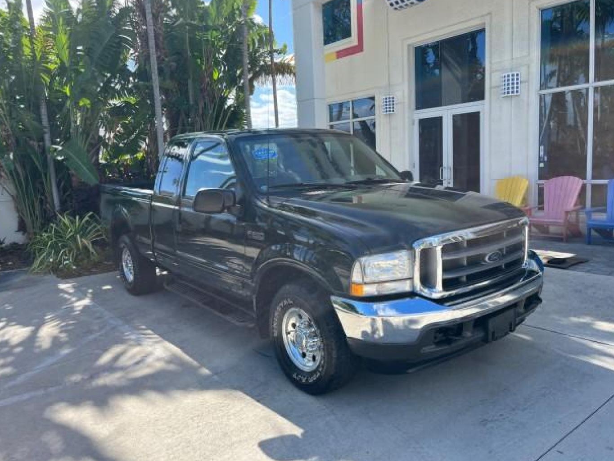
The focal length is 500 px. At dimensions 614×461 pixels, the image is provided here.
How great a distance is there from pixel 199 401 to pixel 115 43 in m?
8.02

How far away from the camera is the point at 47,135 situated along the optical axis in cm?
932

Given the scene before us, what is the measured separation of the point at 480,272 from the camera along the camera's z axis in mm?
3508

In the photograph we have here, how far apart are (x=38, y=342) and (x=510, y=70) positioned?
871 cm

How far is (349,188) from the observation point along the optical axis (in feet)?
14.2

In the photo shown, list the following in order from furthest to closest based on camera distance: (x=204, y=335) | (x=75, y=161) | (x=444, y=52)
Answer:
(x=444, y=52)
(x=75, y=161)
(x=204, y=335)

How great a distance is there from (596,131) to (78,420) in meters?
8.79

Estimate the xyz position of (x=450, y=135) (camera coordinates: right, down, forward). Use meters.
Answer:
(3.06, -2.03, 10.69)

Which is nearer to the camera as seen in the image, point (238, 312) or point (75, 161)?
point (238, 312)

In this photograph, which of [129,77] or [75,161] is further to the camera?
[129,77]

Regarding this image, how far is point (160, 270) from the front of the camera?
6355 millimetres

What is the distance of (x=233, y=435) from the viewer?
10.8ft

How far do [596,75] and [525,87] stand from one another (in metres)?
1.12

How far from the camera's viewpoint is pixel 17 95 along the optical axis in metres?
9.22

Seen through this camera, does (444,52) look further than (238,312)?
Yes

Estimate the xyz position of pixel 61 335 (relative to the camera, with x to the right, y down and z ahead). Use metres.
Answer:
(-2.63, 1.12, 5.39)

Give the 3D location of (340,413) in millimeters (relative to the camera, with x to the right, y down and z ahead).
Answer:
(235, 1260, 3477)

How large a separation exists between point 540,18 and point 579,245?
4.12 m

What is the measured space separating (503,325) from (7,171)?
9.25m

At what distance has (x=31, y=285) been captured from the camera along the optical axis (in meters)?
7.76

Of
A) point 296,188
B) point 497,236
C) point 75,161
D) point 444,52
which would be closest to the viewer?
point 497,236

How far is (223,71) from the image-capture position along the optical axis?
12096 mm

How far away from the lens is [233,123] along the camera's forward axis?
41.0ft
